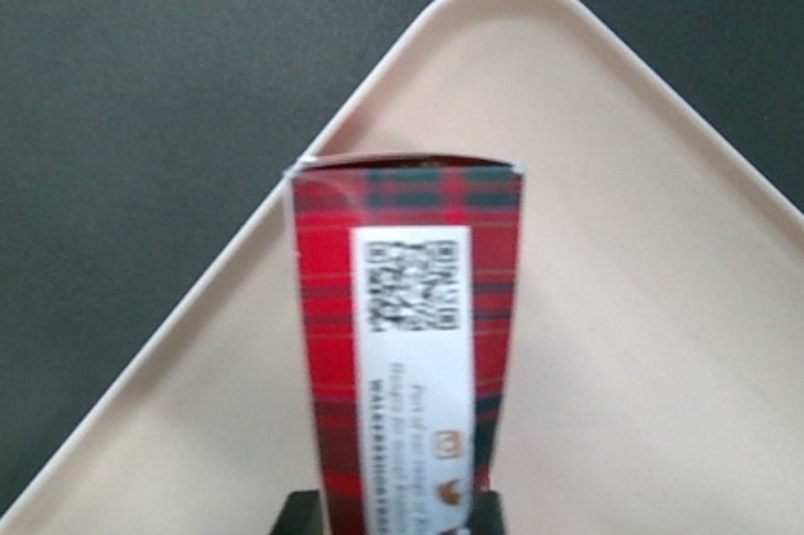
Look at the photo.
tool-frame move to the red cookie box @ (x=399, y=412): right: 5 millimetres, up: 39 millimetres, back: 40 millimetres
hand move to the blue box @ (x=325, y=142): blue box not visible
